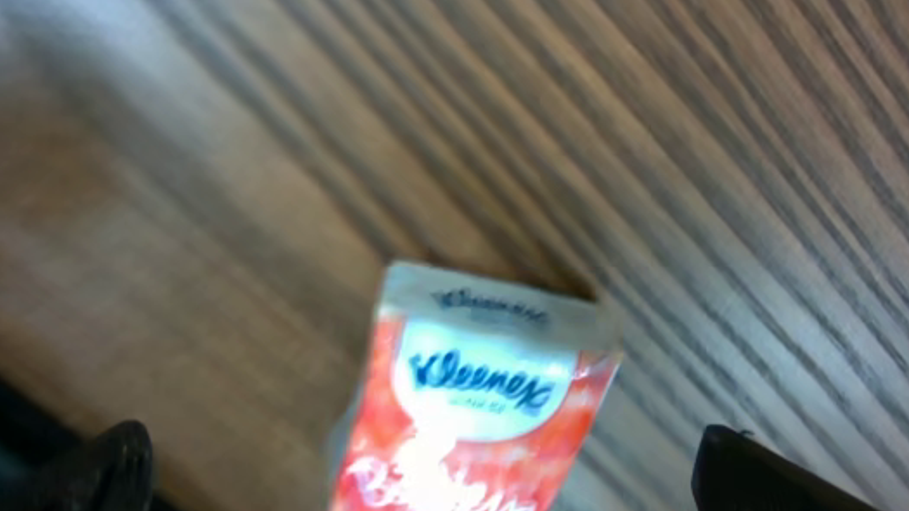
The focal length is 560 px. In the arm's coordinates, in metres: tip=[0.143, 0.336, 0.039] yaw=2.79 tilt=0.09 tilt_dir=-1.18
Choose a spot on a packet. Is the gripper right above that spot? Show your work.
Packet: pixel (489, 375)
Going straight down, the gripper lands at: (430, 376)
Gap right in the image ≈ 0.012 m
Gap up in the image ≈ 0.001 m
Image right, in the arm's axes = (cos(yaw), sin(yaw)) = (cos(2.79), sin(2.79)) = (-0.939, 0.344)
Image up, in the arm's axes = (-sin(yaw), cos(yaw)) = (-0.344, -0.939)
Move = gap right × image right + gap up × image up = 0.012 × (-0.939, 0.344) + 0.001 × (-0.344, -0.939) = (-0.012, 0.003) m
New position = tip + move = (0.143, 0.336) + (-0.012, 0.003) = (0.131, 0.339) m
Length of the move = √((-0.012)² + 0.003²) = 0.012 m
Lined up (within 0.02 m)? 0.012 < 0.02, so yes
